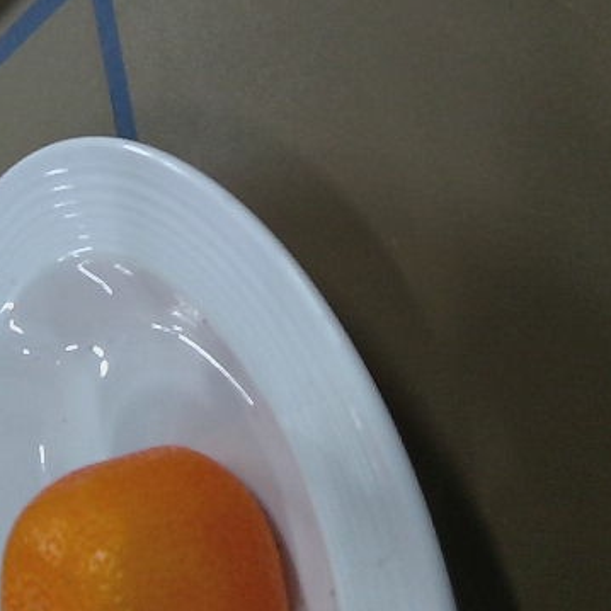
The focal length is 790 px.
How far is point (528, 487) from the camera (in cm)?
14.8
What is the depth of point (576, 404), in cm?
14.1
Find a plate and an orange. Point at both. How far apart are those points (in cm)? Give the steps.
Plate: pixel (121, 312), depth ≈ 22.0 cm
Orange: pixel (147, 545), depth ≈ 16.7 cm
Gap across the image ≈ 4.5 cm
Depth gap = 22.0 - 16.7 = 5.3 cm
Straight-line distance = sqrt(gap across the image^2 + depth gap^2) = sqrt(4.5^2 + 5.3^2) = 7.0 cm
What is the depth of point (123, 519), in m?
0.170
